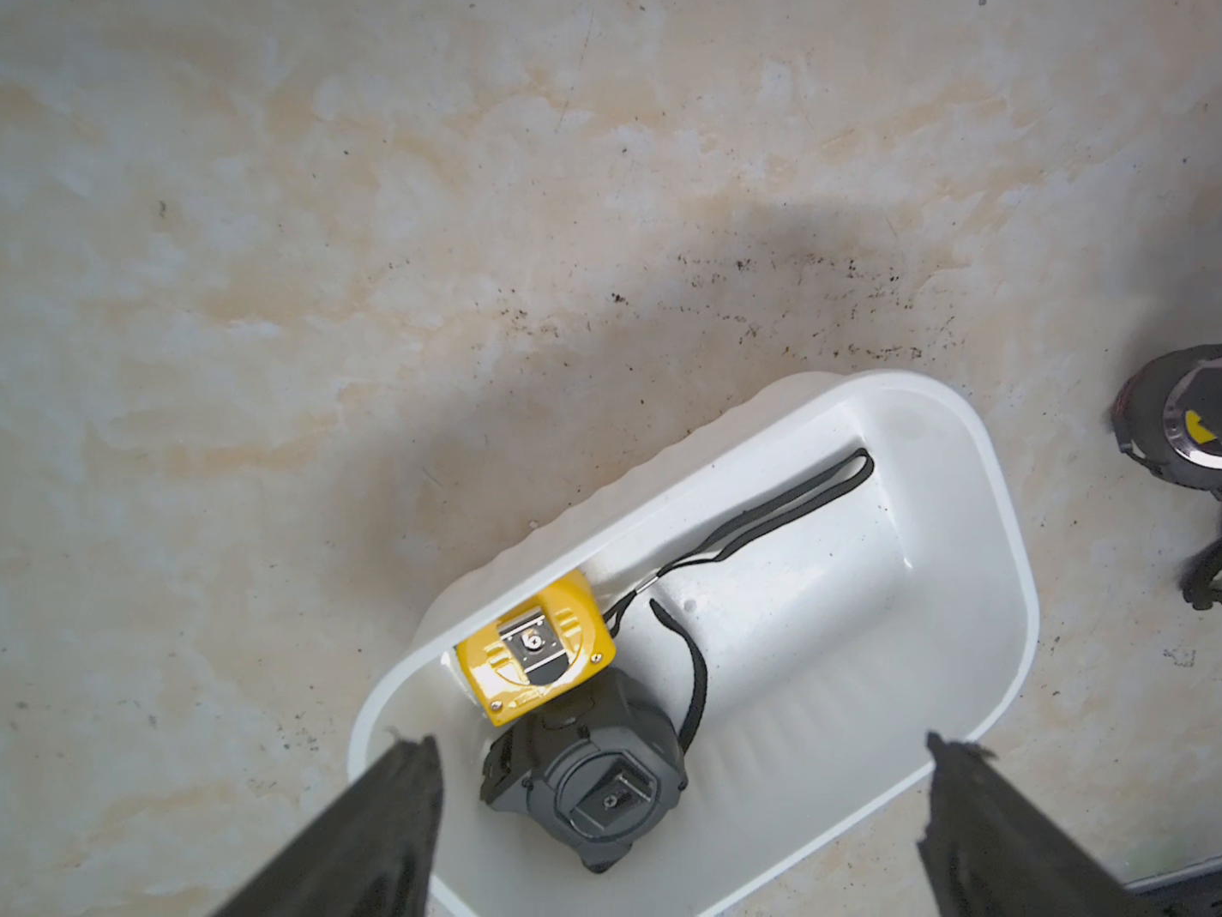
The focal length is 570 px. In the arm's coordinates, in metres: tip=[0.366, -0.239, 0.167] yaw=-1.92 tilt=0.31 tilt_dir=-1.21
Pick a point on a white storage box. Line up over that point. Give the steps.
White storage box: pixel (862, 625)
Spot straight below the gripper: (574, 462)
Error right in the picture: about 0.138 m
Error up in the picture: about -0.088 m
Picture right, in the arm's axes = (cos(yaw), sin(yaw)) = (cos(-1.92), sin(-1.92)) = (-0.342, -0.940)
Picture up, in the arm's axes = (-sin(yaw), cos(yaw)) = (0.940, -0.342)
Move = error right * picture right + error up * picture up = 0.138 * (-0.342, -0.940) + (-0.088) * (0.940, -0.342) = (-0.130, -0.100) m
Goal = tip + move = (0.366, -0.239) + (-0.130, -0.100) = (0.236, -0.339) m
Length of the move = sqrt((-0.130)^2 + (-0.100)^2) = 0.164 m
Already lined up (within 0.02 m)? 0.164 >= 0.02, so no
